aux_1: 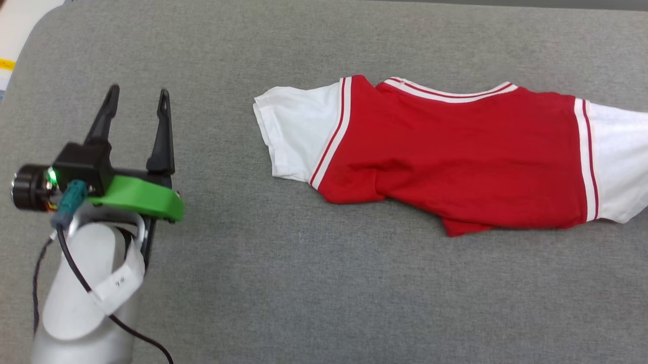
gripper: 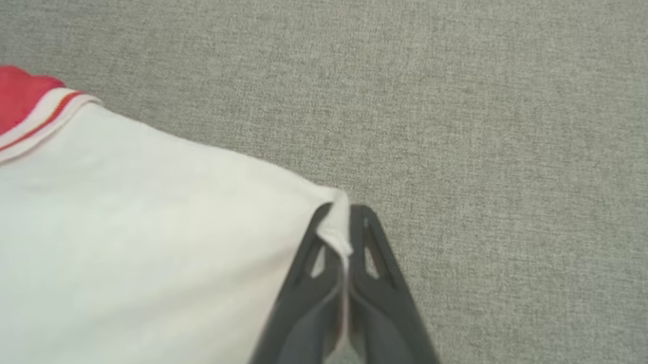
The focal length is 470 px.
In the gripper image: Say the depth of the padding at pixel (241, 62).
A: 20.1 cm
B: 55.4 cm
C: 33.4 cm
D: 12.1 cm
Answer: A: 20.1 cm
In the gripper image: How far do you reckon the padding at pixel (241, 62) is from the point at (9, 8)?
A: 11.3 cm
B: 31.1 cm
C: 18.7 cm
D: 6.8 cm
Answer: A: 11.3 cm
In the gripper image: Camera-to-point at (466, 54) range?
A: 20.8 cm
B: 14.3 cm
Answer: A: 20.8 cm
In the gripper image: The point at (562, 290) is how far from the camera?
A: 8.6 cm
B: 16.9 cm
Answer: B: 16.9 cm
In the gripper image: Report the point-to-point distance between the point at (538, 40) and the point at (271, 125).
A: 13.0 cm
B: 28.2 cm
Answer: A: 13.0 cm
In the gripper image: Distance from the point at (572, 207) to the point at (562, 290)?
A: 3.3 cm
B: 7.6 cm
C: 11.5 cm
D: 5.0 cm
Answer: A: 3.3 cm
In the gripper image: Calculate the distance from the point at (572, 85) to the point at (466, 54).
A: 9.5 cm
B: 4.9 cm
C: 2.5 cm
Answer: B: 4.9 cm
